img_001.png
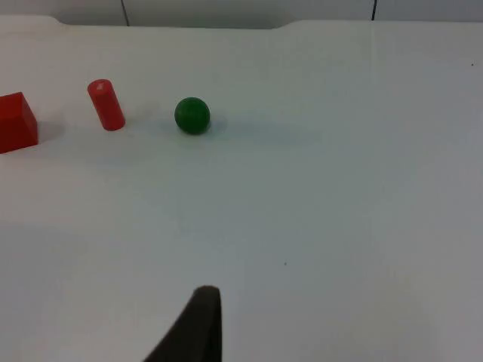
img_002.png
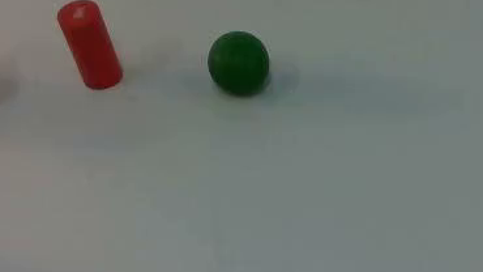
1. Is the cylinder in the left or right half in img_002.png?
left
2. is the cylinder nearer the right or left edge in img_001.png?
left
